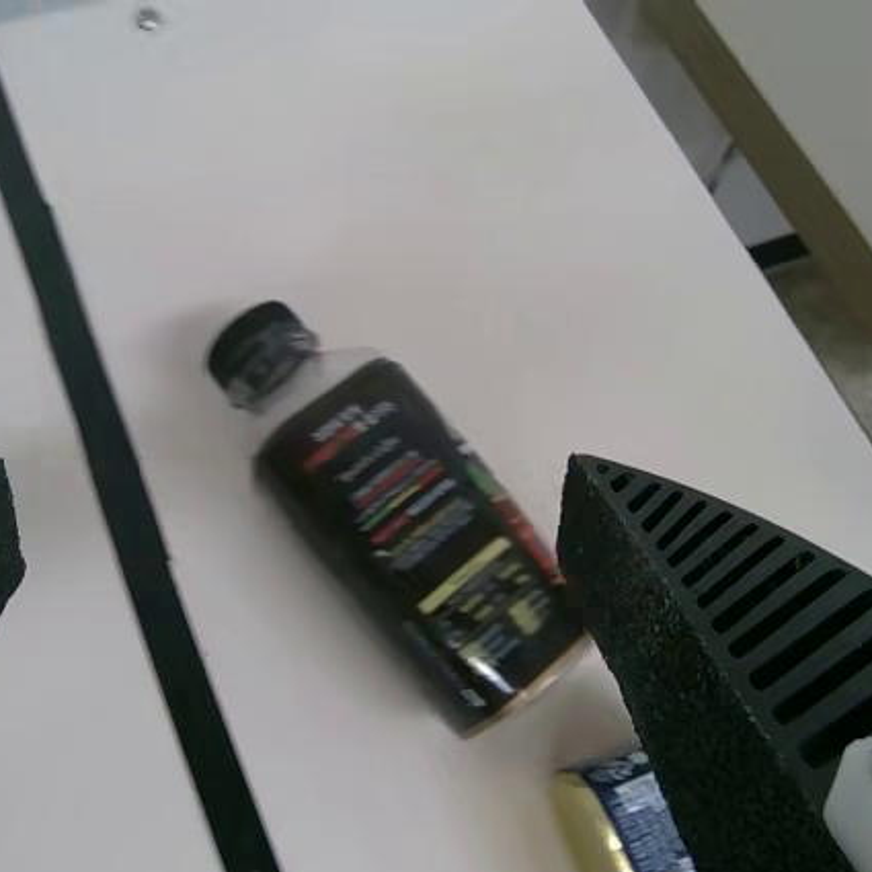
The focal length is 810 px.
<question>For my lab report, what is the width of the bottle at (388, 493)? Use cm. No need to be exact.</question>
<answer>6 centimeters.</answer>
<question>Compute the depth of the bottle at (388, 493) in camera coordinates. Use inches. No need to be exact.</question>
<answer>10 inches.</answer>
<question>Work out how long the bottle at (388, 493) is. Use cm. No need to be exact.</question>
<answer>17 centimeters.</answer>
